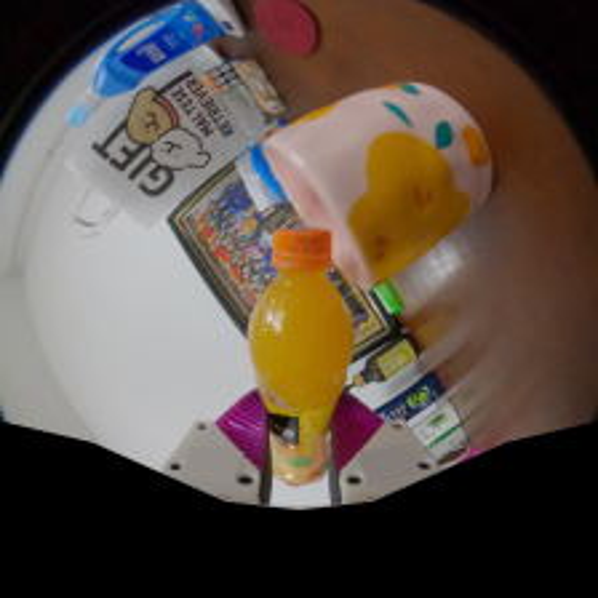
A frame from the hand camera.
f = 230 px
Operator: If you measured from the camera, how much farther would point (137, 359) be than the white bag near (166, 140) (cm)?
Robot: 40.8 centimeters
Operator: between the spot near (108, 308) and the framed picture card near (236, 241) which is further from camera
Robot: the spot near (108, 308)
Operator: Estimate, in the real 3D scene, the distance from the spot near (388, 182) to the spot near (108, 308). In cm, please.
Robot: 101.1 centimeters
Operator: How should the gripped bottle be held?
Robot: Firmly, without squeezing too hard
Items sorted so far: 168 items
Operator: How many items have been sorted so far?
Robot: 168 items
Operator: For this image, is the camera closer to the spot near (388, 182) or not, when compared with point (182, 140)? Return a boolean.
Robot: true
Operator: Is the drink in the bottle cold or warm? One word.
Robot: Unknown
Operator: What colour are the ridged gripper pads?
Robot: Purple
